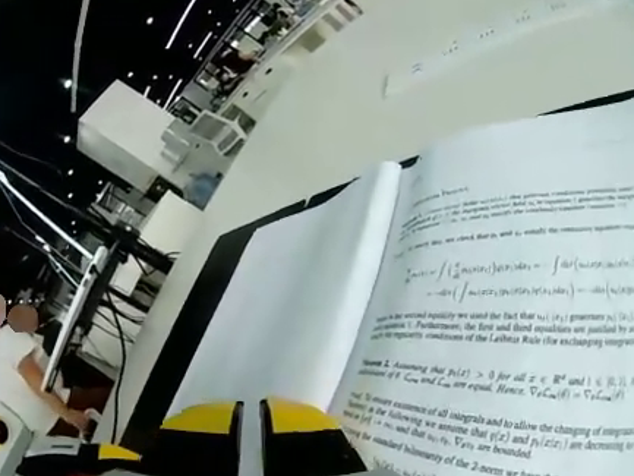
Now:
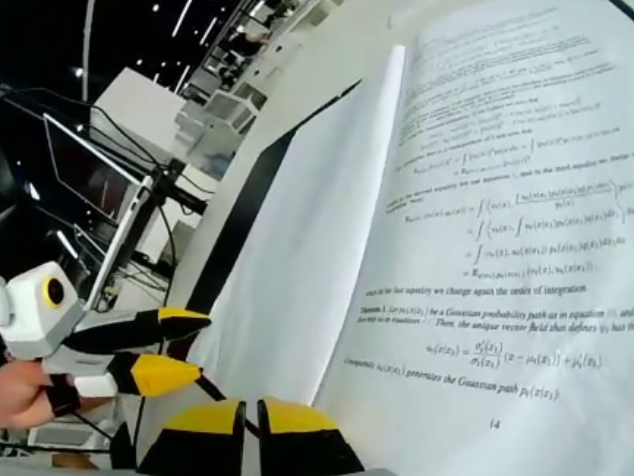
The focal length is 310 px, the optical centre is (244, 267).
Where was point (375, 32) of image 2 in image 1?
[366, 97]
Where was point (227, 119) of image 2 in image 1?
[213, 140]
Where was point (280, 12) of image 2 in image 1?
[275, 30]
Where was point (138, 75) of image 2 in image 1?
[128, 88]
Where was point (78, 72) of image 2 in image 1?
[67, 83]
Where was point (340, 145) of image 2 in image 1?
[287, 319]
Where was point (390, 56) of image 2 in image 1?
[377, 177]
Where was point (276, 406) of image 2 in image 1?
on the gripper
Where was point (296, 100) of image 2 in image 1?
[265, 171]
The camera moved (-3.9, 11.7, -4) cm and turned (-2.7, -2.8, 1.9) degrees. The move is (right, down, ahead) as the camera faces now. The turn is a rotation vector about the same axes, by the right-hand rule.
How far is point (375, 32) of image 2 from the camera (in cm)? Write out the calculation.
Same point in image 1: (366, 97)
Lens distortion: too large to triangulate
Depth ~ 29.6 cm
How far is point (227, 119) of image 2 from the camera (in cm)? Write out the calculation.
Same point in image 1: (213, 140)
Lens distortion: too large to triangulate
Depth ~ 318.0 cm
